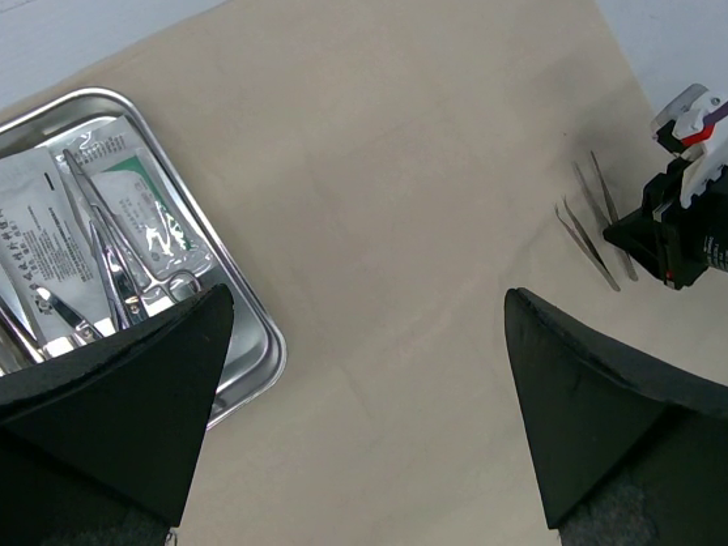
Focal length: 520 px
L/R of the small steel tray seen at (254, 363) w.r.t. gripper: Left
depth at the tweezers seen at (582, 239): 0.505 meters
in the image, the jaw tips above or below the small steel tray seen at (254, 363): Above
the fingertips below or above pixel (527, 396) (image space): Above
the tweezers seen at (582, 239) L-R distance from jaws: Right 0.194 meters
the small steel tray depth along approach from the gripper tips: 0.089 meters
